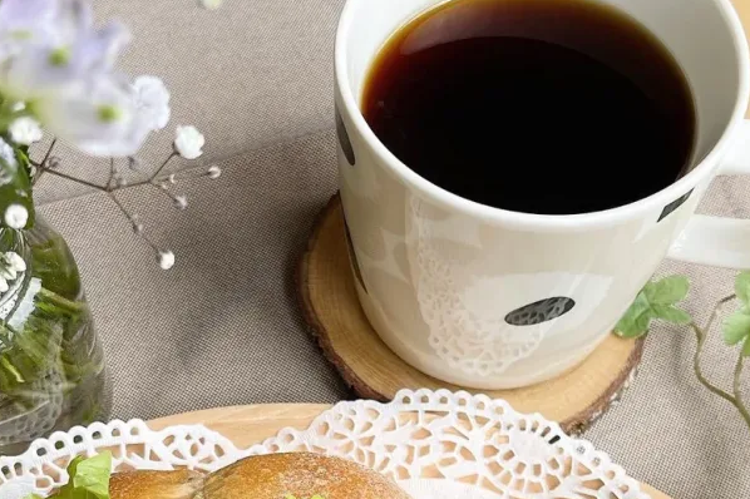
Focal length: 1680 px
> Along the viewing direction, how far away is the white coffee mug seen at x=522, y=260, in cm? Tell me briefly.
I'd say 35.8 centimeters.
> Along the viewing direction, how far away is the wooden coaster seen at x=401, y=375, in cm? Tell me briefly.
I'd say 42.9 centimeters.
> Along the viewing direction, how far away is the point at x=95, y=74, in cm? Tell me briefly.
I'd say 25.0 centimeters.
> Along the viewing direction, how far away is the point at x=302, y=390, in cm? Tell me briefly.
I'd say 44.0 centimeters.
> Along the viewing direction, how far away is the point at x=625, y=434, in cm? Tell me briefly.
I'd say 43.7 centimeters.
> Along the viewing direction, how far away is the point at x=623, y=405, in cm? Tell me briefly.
I'd say 44.0 centimeters.
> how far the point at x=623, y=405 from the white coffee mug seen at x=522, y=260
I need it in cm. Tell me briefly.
They're about 9.5 centimeters apart.
